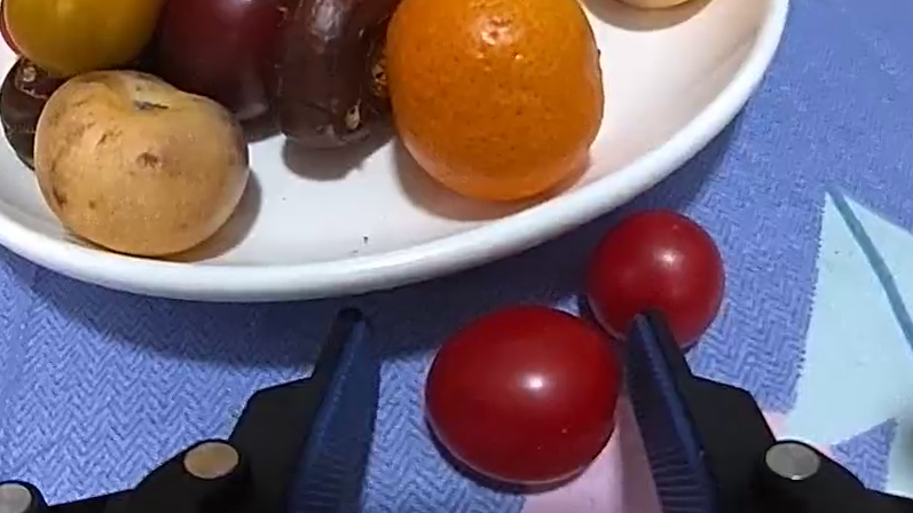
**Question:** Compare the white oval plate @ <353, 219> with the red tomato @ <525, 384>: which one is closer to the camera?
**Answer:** The red tomato is nearer.

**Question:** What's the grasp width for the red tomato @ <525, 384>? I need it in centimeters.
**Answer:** I'd put it at 3.1cm.

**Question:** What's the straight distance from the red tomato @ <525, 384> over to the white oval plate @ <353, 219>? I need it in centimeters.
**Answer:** Best guess: 5.9cm.

